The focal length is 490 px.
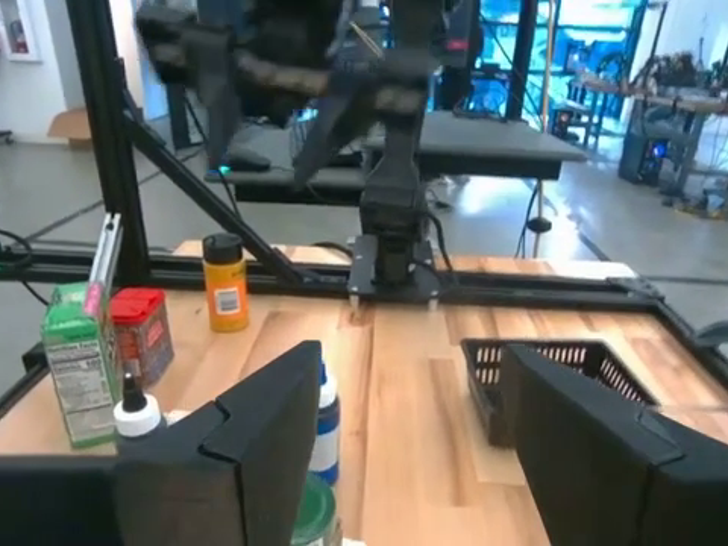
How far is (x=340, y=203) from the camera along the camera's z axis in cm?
102.3

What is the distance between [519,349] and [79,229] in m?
3.629

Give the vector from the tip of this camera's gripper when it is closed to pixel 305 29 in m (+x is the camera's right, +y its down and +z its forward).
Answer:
(-0.049, -0.168, 0.193)

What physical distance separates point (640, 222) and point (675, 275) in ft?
3.394

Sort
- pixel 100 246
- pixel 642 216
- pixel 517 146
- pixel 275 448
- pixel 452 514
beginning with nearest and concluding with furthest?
pixel 275 448 → pixel 452 514 → pixel 100 246 → pixel 517 146 → pixel 642 216

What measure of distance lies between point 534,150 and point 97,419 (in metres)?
0.897

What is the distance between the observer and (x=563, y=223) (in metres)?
3.684

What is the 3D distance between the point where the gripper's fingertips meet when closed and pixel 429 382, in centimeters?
42.7

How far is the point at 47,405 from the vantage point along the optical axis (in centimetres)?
46.9

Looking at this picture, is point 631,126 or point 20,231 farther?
point 631,126

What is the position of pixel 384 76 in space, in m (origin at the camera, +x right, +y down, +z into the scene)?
(0.013, -0.121, 0.303)

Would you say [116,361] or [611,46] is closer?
[116,361]

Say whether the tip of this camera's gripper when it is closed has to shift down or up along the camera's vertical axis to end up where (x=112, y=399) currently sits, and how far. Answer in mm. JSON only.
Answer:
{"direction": "down", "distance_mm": 87}

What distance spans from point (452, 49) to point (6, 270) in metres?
0.846

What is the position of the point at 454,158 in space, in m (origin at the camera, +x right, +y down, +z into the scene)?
(0.184, -0.233, 0.999)

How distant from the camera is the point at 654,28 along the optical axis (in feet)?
14.054

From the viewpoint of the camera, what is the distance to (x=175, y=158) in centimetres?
62.4

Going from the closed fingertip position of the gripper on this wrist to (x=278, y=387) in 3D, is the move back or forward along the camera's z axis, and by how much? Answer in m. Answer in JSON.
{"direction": "back", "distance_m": 0.028}

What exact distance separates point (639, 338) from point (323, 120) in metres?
0.525

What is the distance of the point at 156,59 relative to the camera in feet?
1.035

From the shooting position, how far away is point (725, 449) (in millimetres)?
60

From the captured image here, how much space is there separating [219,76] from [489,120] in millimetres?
1199

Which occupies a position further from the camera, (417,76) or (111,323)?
(111,323)

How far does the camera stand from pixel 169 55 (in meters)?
0.310

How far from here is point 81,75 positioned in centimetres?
58.0

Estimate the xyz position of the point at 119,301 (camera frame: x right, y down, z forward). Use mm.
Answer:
(-242, 28, 490)

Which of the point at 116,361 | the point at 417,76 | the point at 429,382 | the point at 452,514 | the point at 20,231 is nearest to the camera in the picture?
the point at 417,76
